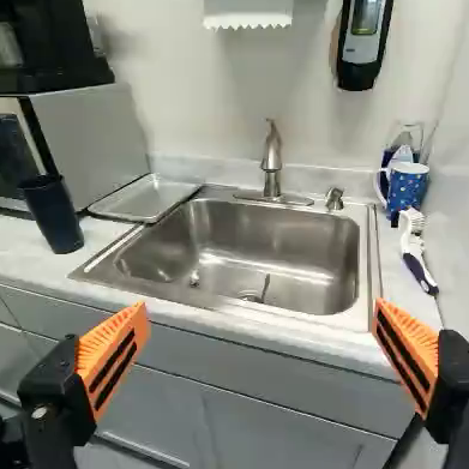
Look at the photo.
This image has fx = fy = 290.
If you nudge a selection box from the blue dotted mug to the dark cup on this image using arrow keys, do you press right or left? Answer in JSON.
Answer: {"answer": "left"}
Splitting the image down the middle and listing items per half, on which half's list, left or right, does the blue dotted mug not appear? Answer in JSON.
Answer: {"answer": "left"}
